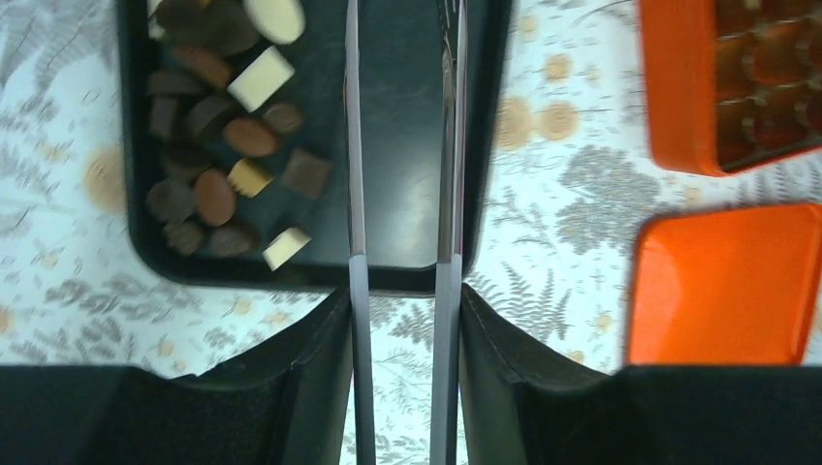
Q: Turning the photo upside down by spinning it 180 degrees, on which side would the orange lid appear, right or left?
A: left
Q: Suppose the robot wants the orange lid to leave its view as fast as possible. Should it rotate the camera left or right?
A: left
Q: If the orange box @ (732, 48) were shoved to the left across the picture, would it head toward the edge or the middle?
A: the middle
